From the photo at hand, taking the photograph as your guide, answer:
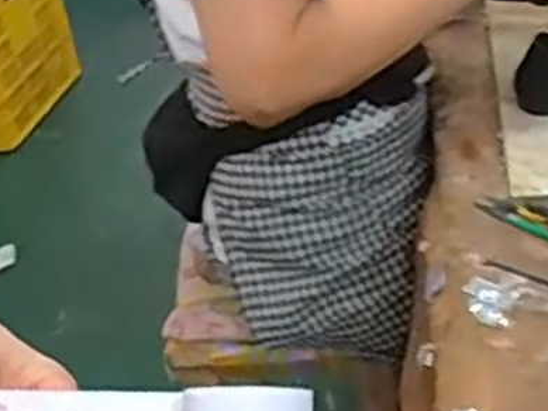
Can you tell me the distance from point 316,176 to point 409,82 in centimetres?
12.9

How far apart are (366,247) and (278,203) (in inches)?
3.67

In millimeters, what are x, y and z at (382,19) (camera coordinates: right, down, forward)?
(87, -149, 797)

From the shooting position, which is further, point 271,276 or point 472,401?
point 271,276

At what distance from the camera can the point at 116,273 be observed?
2.187 meters

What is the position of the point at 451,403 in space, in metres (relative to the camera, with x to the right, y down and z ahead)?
(0.119, 0.133, 0.656)

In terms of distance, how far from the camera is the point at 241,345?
1.027 m

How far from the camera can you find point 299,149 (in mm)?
924

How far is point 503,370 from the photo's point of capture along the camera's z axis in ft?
2.192

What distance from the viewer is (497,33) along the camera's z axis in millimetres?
1070

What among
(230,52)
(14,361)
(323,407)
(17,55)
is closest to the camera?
(14,361)

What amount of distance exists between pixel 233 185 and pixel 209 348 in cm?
19.7

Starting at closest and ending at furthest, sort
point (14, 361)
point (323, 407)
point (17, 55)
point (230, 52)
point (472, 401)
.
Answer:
point (14, 361), point (472, 401), point (230, 52), point (323, 407), point (17, 55)

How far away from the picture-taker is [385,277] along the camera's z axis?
94.4cm

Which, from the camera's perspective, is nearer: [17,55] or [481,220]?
[481,220]

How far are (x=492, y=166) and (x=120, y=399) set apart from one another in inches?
23.64

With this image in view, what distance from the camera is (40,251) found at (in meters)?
2.131

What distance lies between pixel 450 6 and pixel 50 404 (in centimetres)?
57.9

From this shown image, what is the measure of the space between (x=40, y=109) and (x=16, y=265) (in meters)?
0.599

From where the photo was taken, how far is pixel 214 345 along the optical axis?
1045 mm

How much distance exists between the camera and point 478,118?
3.080 feet

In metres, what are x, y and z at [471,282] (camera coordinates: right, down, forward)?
(0.148, 0.058, 0.737)

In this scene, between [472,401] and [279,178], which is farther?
[279,178]
